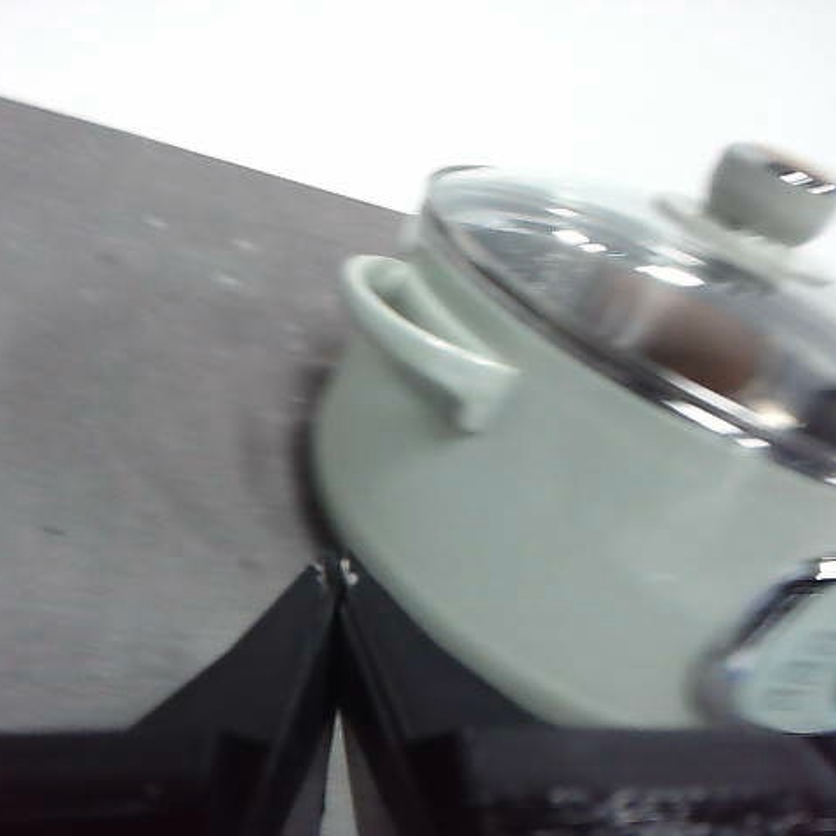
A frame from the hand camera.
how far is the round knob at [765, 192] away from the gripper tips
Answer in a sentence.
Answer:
Measured at the fingertips, my distance to the round knob at [765, 192] is 0.228 m.
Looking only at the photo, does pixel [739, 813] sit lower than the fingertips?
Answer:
Yes.
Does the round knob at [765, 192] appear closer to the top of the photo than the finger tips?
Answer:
Yes.
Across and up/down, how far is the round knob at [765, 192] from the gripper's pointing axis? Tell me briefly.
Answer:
Move 0.147 m to the right and 0.049 m up.
